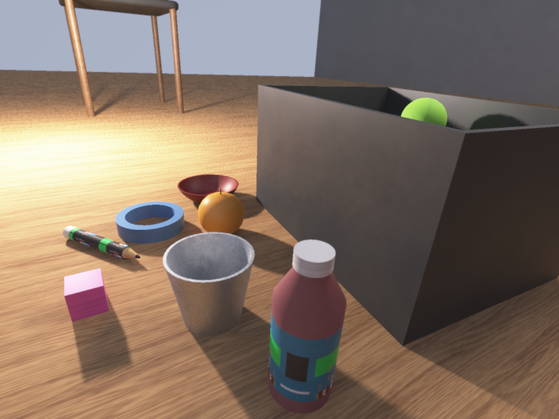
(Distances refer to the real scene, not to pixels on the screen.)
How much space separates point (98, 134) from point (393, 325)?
1113 mm

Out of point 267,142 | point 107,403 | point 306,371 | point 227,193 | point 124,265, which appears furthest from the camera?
point 267,142

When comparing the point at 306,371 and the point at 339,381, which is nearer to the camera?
the point at 306,371

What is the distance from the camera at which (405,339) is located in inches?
12.95

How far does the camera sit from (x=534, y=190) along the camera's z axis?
32.2 cm

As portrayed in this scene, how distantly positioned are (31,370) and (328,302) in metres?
0.276

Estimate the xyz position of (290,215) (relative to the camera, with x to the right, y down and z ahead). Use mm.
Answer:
(18, 10, 522)

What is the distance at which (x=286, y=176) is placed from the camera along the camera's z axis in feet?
1.683

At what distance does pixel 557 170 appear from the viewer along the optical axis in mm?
325

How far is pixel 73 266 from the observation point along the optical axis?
0.426 metres

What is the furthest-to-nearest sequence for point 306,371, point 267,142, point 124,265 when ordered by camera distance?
1. point 267,142
2. point 124,265
3. point 306,371

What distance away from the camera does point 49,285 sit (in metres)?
0.390

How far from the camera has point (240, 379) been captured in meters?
0.289

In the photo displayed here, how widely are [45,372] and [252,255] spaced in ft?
0.692

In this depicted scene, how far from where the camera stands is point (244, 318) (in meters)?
0.356

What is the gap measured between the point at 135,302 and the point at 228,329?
0.394ft

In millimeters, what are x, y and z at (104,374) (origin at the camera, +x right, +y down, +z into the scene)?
(-157, 148, 287)

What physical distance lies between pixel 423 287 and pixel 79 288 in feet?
1.138

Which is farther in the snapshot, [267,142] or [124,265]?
[267,142]

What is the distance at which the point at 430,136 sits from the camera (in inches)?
10.46

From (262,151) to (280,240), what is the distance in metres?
0.177

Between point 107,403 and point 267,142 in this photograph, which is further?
point 267,142

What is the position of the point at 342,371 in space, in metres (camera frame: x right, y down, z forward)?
(0.059, 0.152, 0.302)
